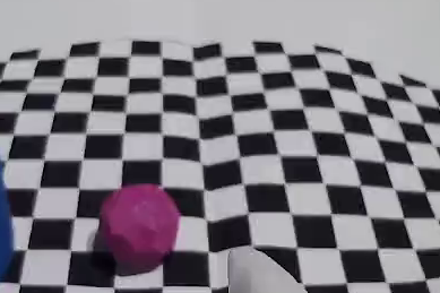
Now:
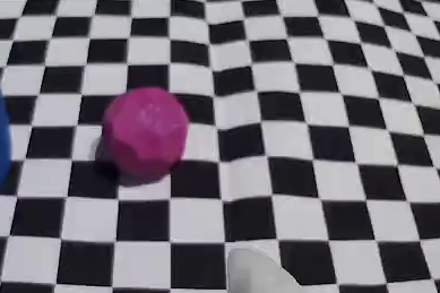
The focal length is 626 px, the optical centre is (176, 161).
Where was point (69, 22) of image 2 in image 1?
[67, 117]
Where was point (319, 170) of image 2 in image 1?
[302, 257]
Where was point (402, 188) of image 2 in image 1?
[382, 270]
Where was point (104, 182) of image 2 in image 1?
[101, 272]
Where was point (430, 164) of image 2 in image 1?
[409, 246]
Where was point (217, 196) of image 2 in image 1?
[206, 284]
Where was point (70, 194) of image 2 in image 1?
[70, 282]
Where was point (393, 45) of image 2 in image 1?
[375, 133]
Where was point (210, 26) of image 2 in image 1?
[201, 121]
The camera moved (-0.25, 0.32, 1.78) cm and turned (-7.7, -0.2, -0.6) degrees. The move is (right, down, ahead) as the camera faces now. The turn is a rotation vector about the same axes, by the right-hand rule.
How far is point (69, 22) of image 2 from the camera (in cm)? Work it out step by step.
In image 1: (67, 117)
Lens distortion: too large to triangulate
Depth by eye: about 31.4 cm
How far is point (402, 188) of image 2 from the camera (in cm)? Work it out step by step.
In image 1: (382, 270)
Lens distortion: too large to triangulate
Depth by eye: about 24.8 cm
